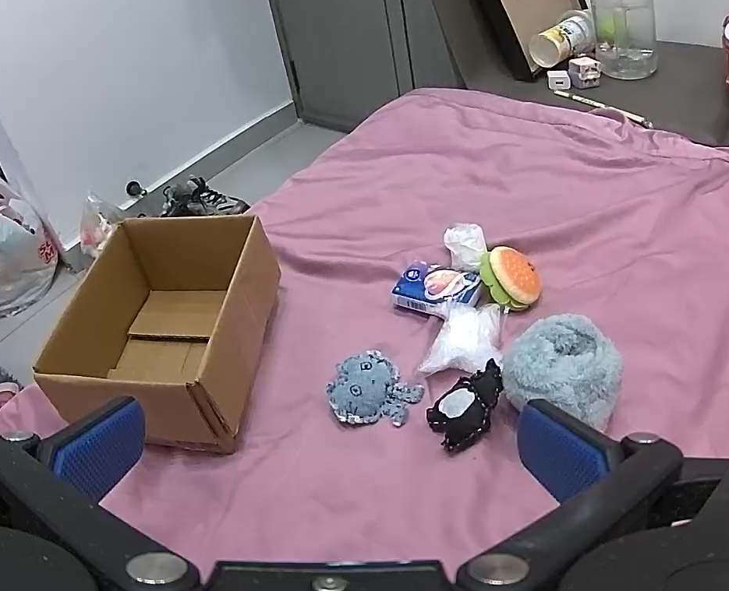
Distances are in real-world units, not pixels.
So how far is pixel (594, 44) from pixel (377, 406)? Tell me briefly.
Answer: The distance of pixel (594, 44) from pixel (377, 406) is about 864 mm.
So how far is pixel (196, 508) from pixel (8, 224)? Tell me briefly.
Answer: The distance of pixel (196, 508) from pixel (8, 224) is about 1193 mm.
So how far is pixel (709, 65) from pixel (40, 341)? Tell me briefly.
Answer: The distance of pixel (709, 65) from pixel (40, 341) is about 1620 mm.
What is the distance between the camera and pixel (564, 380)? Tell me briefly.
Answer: The camera sees pixel (564, 380) at a depth of 369 mm.
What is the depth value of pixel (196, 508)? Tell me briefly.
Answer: The depth at pixel (196, 508) is 423 mm.
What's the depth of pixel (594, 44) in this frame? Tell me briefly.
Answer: The picture puts pixel (594, 44) at a depth of 965 mm.
